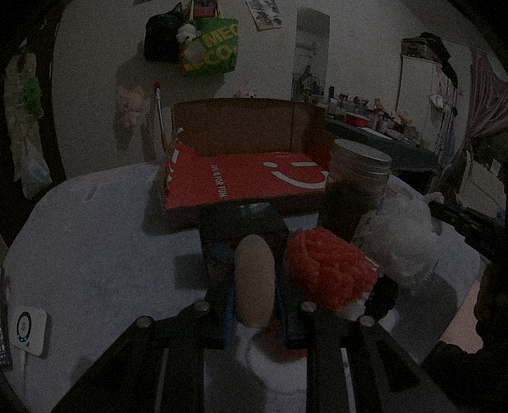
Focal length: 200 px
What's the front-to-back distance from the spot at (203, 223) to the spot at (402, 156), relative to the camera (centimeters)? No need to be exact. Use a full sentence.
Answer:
Along the optical axis, the spot at (402, 156) is offset behind the spot at (203, 223) by 78 cm.
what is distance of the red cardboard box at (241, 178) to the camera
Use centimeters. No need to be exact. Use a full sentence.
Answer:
The picture puts the red cardboard box at (241, 178) at a depth of 35 cm.
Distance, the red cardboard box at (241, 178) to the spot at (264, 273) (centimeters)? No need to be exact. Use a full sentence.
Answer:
The red cardboard box at (241, 178) and the spot at (264, 273) sit about 28 cm from each other.
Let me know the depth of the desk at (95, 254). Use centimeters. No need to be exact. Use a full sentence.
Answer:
From the viewpoint of this photo, the desk at (95, 254) is 18 cm away.
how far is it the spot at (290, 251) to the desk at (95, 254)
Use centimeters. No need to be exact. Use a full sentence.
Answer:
Between the spot at (290, 251) and the desk at (95, 254), the distance is 23 cm.
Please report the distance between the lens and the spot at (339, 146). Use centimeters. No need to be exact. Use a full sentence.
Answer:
The z-distance from the camera to the spot at (339, 146) is 14 cm.
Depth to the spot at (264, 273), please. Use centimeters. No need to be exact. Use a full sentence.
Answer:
The range from the camera to the spot at (264, 273) is 10 cm.
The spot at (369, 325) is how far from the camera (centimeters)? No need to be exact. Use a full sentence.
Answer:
From the viewpoint of this photo, the spot at (369, 325) is 6 cm away.
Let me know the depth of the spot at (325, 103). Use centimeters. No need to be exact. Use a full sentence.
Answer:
From where the picture was taken, the spot at (325, 103) is about 121 cm away.
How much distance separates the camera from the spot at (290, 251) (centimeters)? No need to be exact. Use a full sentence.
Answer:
The range from the camera to the spot at (290, 251) is 15 cm.
